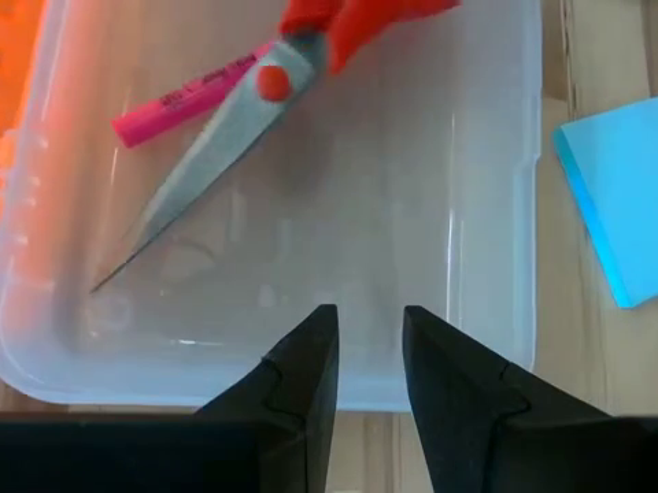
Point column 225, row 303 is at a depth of 14cm.
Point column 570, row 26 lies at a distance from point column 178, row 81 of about 17cm.
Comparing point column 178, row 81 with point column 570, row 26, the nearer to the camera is point column 178, row 81.
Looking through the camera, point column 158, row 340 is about 13cm away.
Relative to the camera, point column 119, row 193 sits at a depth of 14cm.
